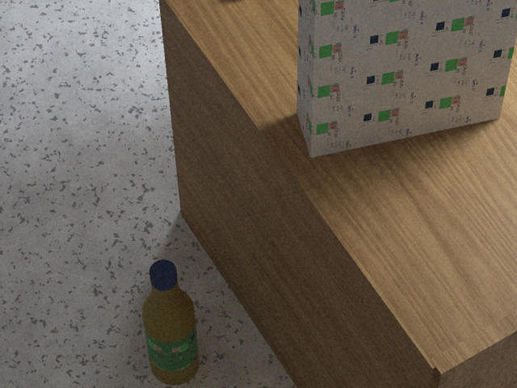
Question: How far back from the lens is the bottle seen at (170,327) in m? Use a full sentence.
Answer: The image puts the bottle seen at (170,327) at a depth of 1.78 metres.

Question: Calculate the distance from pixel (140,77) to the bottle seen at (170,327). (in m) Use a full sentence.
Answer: Measured in 3D, the distance from pixel (140,77) to the bottle seen at (170,327) is 0.48 metres.

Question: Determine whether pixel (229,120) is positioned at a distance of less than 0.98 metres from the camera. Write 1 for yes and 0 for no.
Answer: 0

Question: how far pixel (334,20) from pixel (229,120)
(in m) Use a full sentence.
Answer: The direct distance between pixel (334,20) and pixel (229,120) works out to 0.30 metres.

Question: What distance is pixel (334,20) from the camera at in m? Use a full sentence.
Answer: From the look of it, pixel (334,20) is 1.35 metres from the camera.

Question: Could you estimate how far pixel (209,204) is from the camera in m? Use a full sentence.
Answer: Seen from the camera, pixel (209,204) lies at a depth of 1.87 metres.

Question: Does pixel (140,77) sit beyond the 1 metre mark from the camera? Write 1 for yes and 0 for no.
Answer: 1

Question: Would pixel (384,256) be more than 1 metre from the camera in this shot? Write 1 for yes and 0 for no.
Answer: 1

